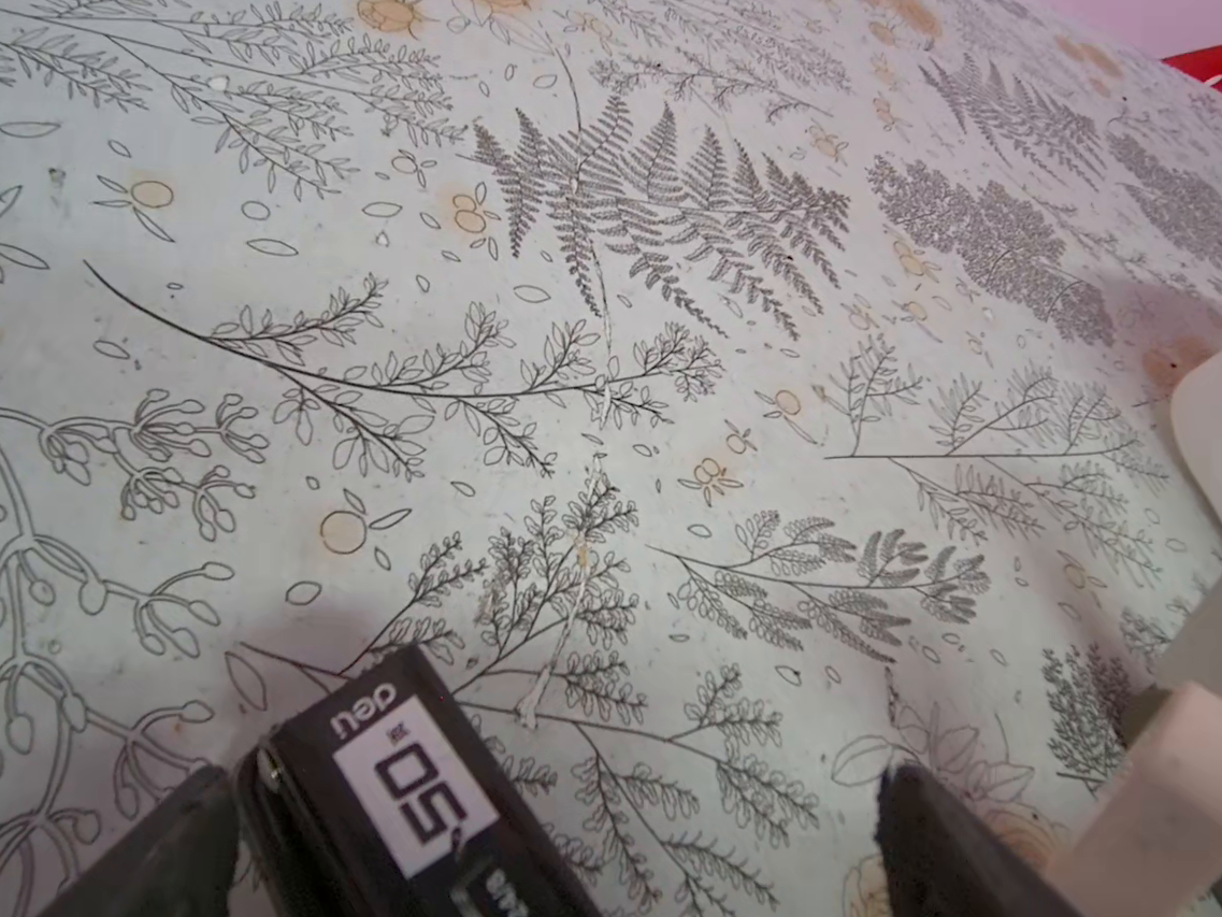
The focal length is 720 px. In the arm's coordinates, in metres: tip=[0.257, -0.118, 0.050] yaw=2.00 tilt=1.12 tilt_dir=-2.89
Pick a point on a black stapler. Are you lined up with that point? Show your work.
Black stapler: at (420, 821)
Going straight down, the gripper lands at: (545, 814)
Offset right in the image ≈ -0.016 m
Offset up in the image ≈ -0.001 m
Image right, in the arm's axes = (cos(yaw), sin(yaw)) = (cos(2.00), sin(2.00)) = (-0.416, 0.909)
Image up, in the arm's axes = (-sin(yaw), cos(yaw)) = (-0.909, -0.416)
Move = offset right × image right + offset up × image up = -0.016 × (-0.416, 0.909) + (-0.001) × (-0.909, -0.416) = (0.008, -0.014) m
New position = tip + move = (0.257, -0.118) + (0.008, -0.014) = (0.265, -0.132) m
Length of the move = √(0.008² + (-0.014)²) = 0.016 m
Lined up (within 0.02 m)? 0.016 < 0.02, so yes
